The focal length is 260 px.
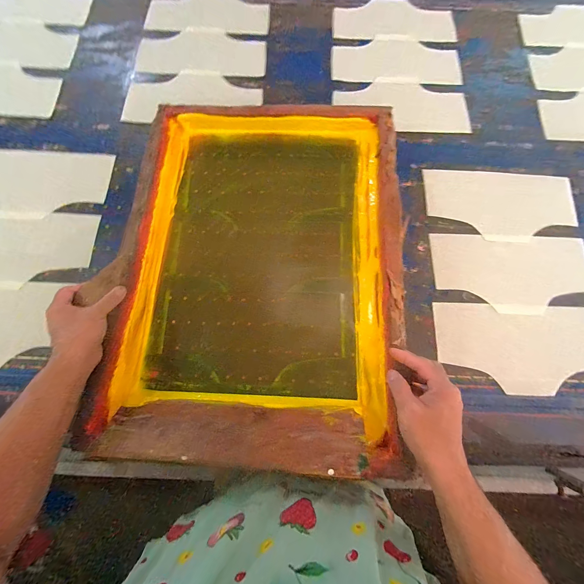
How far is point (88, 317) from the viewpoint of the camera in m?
0.422

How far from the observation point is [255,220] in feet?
1.849

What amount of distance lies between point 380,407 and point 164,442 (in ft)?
1.071

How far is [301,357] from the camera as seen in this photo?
0.468 metres

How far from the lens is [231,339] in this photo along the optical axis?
0.493 m

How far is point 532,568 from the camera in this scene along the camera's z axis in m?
0.272

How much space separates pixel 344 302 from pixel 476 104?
2.069 ft

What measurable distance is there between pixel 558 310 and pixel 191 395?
72.9 centimetres

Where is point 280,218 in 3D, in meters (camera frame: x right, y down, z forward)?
(-0.026, -0.157, 0.563)

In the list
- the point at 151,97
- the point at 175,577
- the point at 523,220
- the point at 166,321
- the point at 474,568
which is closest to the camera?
the point at 175,577

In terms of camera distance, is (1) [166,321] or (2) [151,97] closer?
(1) [166,321]

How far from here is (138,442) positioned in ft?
1.231

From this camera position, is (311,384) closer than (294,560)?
No

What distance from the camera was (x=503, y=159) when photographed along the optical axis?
620 mm

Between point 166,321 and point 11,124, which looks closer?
point 166,321

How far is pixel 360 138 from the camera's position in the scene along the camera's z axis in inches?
23.40

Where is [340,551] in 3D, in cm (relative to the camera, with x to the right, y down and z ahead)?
(5.1, 27.1, 27.5)

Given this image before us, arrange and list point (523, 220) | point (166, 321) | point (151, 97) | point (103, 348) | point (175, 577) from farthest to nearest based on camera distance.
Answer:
point (151, 97), point (523, 220), point (166, 321), point (103, 348), point (175, 577)

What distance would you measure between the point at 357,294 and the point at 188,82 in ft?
2.260

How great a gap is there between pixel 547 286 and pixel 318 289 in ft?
1.560

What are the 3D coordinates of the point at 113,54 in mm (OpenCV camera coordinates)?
(-473, -629, 697)

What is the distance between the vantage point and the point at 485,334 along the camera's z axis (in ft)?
1.678

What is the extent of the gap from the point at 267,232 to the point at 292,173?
15.9 cm
